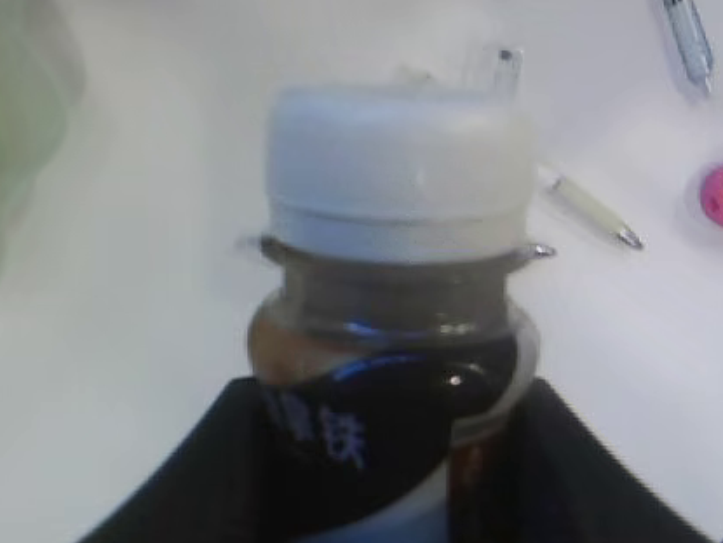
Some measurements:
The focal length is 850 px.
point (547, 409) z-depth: 10.8 cm.
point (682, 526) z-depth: 8.4 cm.
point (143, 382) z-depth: 38.1 cm.
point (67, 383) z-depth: 37.5 cm.
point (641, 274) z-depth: 42.9 cm.
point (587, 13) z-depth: 44.4 cm.
